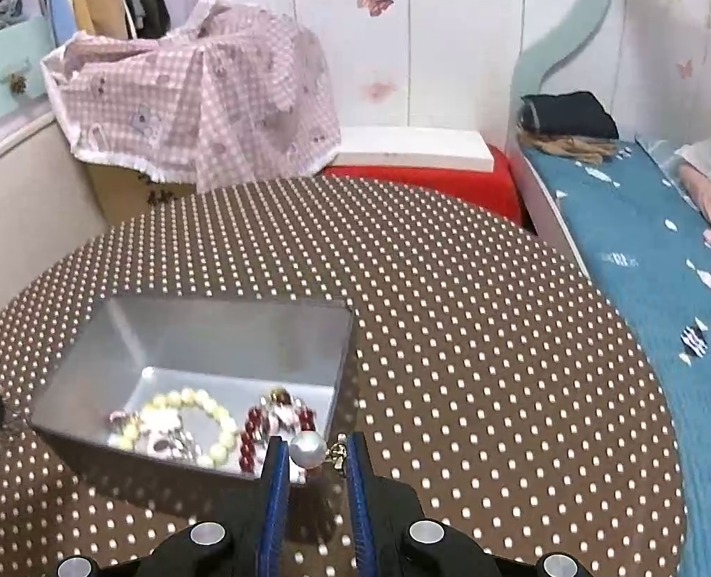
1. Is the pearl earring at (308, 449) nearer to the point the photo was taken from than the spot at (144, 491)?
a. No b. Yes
b
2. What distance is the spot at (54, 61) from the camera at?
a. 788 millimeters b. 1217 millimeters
a
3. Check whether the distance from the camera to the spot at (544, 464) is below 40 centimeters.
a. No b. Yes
b
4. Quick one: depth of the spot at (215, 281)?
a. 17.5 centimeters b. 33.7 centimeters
b
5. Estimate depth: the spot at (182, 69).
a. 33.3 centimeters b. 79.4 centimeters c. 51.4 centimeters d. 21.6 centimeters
b
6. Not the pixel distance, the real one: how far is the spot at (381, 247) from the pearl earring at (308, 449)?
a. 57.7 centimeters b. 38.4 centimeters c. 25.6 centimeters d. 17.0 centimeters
c
